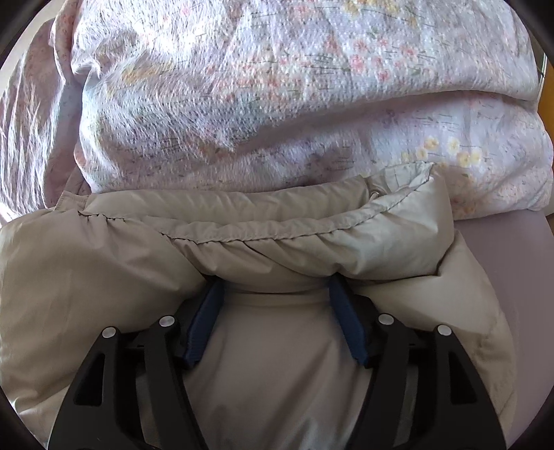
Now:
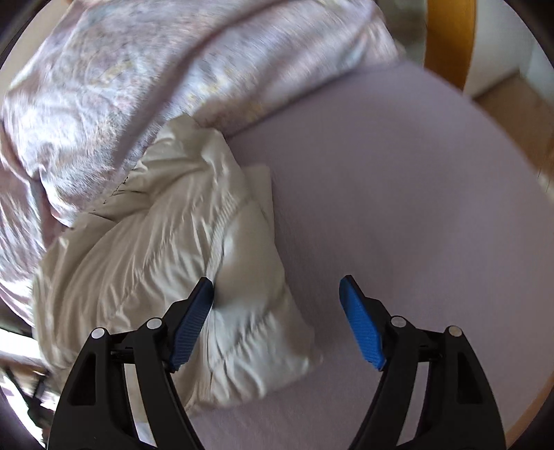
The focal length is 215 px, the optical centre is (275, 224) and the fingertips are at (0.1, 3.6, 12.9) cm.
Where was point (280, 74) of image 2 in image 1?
[503, 185]
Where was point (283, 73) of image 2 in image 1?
[504, 185]
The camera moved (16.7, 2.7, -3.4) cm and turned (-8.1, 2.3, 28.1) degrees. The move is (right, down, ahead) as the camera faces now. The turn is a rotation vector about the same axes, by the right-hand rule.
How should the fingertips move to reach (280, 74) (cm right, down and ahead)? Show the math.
Match in image 1: (503, 185)
Lens distortion: too large to triangulate
Depth ≈ 18.5 cm
Right of the camera ≈ 0.6 cm
Down from the camera ≈ -15.7 cm
Offset = (right, down, depth) − fingertips = (0.6, -15.7, 18.5) − (0.1, 3.6, 12.9) = (0.5, -19.3, 5.6) cm
Between the fingers? no
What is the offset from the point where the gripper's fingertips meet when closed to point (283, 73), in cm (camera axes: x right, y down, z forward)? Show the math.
Match in image 1: (504, 185)
Lens distortion: too large to triangulate
Depth ≈ 18.5 cm
Right of the camera ≈ 0.8 cm
Down from the camera ≈ -15.8 cm
Offset = (right, down, depth) − fingertips = (0.8, -15.8, 18.5) − (0.1, 3.6, 12.9) = (0.7, -19.4, 5.6) cm
Between the fingers? no
